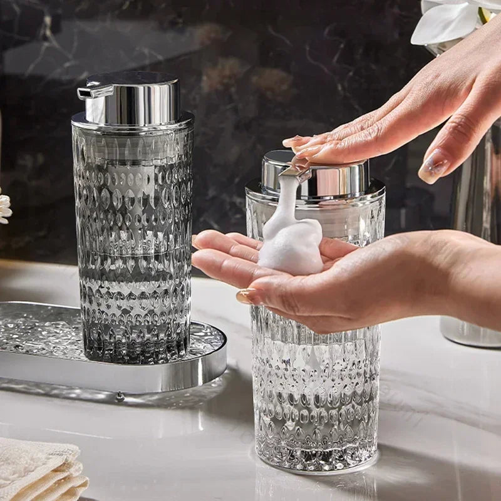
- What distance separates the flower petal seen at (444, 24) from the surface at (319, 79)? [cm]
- 14.5 centimetres
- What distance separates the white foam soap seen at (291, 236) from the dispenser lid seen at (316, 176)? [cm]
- 4.0 centimetres
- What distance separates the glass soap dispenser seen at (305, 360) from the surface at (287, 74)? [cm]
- 34.2 centimetres
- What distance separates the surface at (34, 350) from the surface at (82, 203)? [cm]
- 10.9 centimetres
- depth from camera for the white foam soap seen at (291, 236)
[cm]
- 77.4 centimetres
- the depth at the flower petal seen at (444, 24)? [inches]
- 37.5 inches
